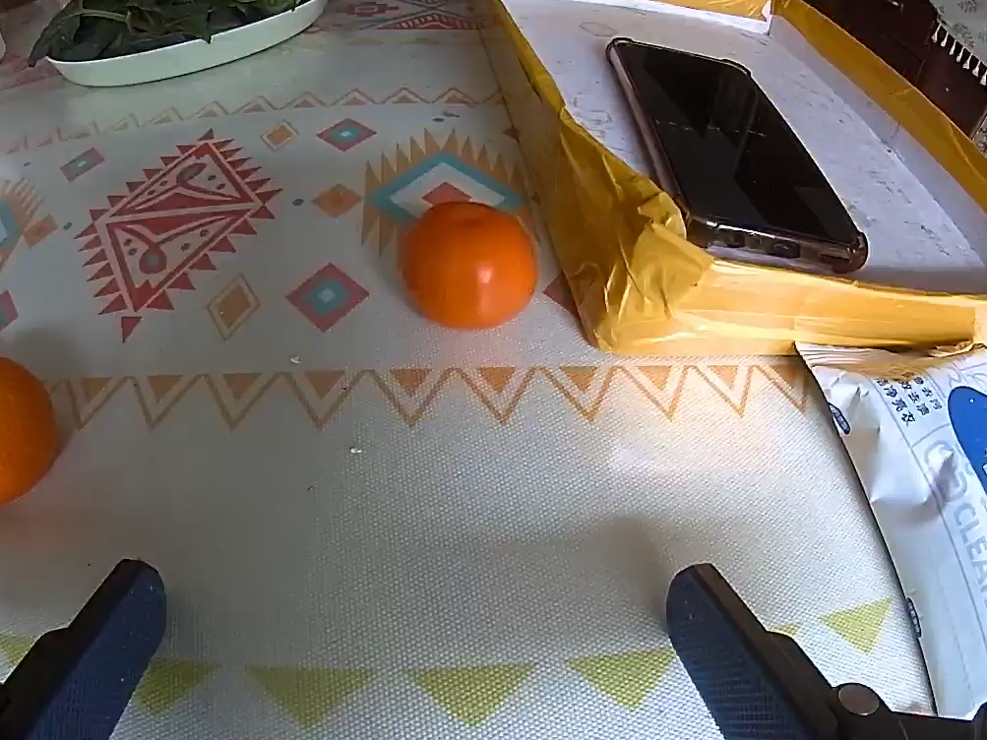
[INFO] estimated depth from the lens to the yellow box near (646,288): 0.12 m
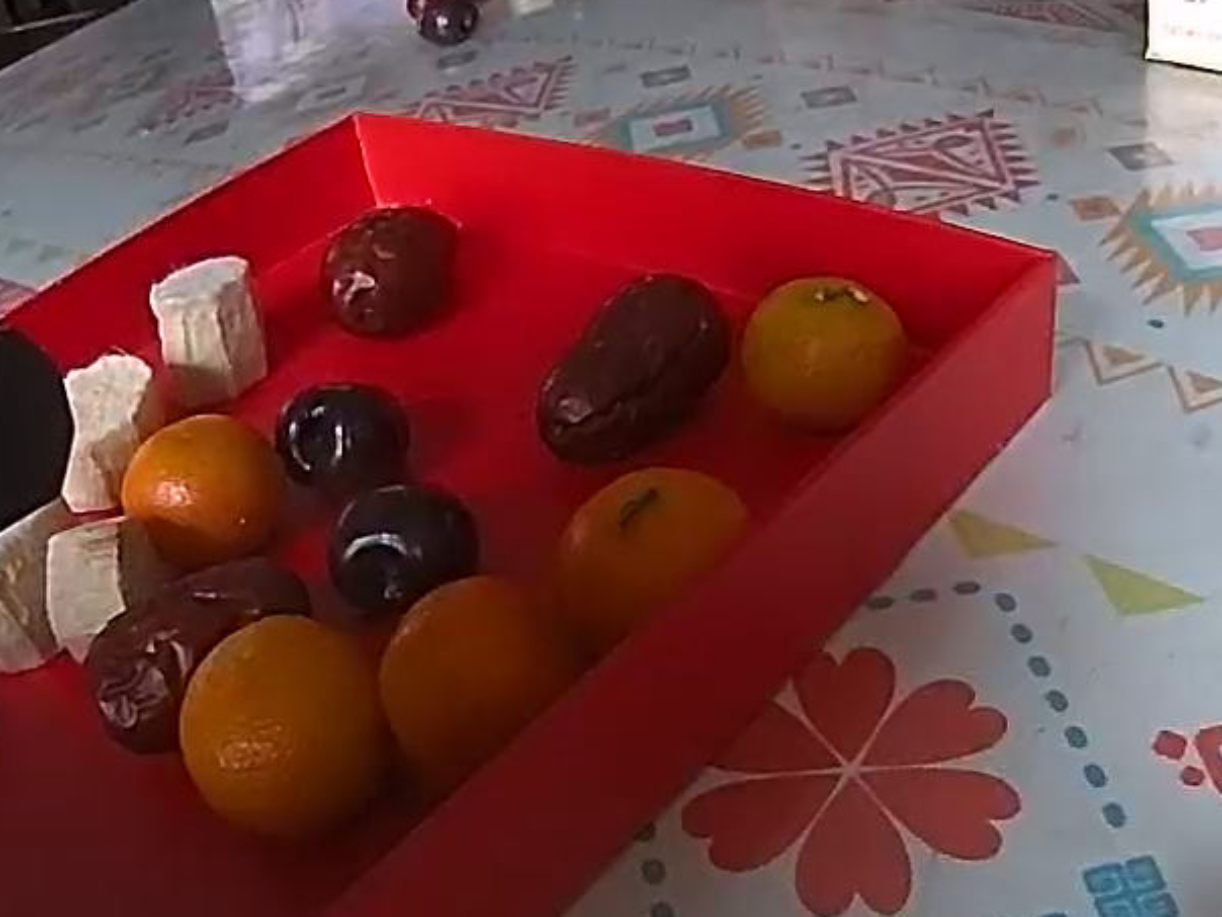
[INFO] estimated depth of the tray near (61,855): 0.21 m
